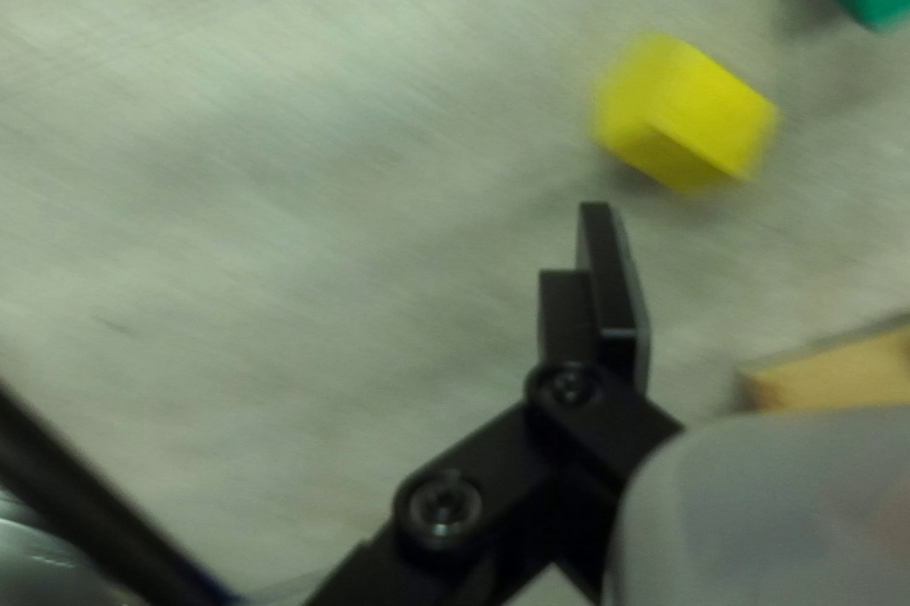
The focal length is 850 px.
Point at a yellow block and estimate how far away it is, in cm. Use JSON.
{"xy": [685, 114], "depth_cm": 25.0}
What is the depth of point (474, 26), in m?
0.260
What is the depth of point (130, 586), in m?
0.390
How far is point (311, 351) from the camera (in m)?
0.335
